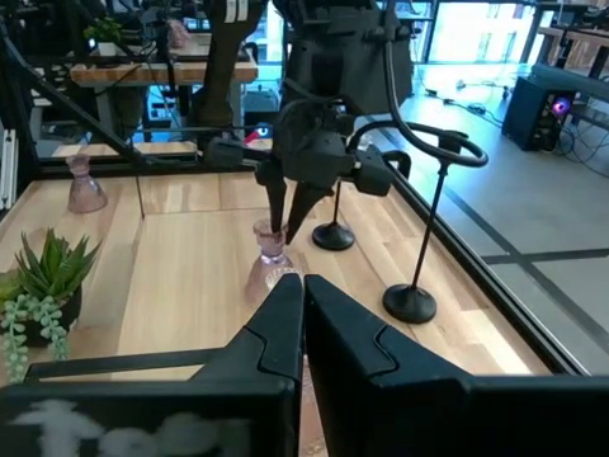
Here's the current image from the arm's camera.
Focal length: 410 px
What's the range from the camera to the point at (189, 158), in centimeters?
87.7 centimetres
What's the range from the camera to the point at (596, 205), in centimeters?
271.6 centimetres
What's the range from the camera to the point at (459, 202), in centimeters?
263.9 centimetres
What's the range from the camera to the point at (141, 208), in centimeters?
72.1 centimetres
What's the range from the camera to the point at (456, 295), in centimeters?
58.4 centimetres
What's the range from the camera to the point at (514, 65), in centimeters?
477.4 centimetres
Find the distance between the point at (216, 297) and the camera. Answer in centimeters.
48.0 centimetres
